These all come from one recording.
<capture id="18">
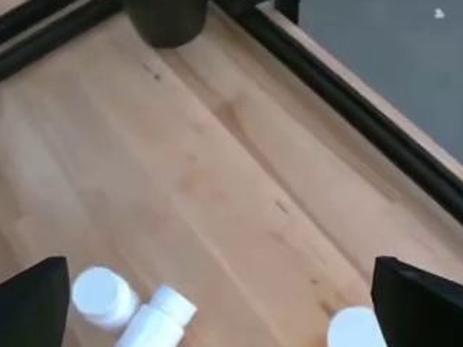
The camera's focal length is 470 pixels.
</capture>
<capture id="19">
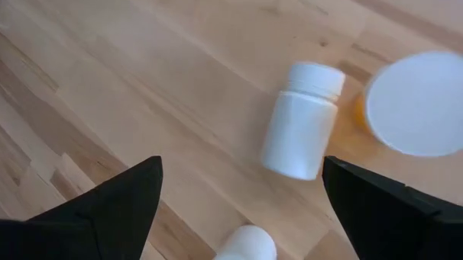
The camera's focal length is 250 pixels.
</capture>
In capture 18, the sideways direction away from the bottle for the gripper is right.
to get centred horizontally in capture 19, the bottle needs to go left.
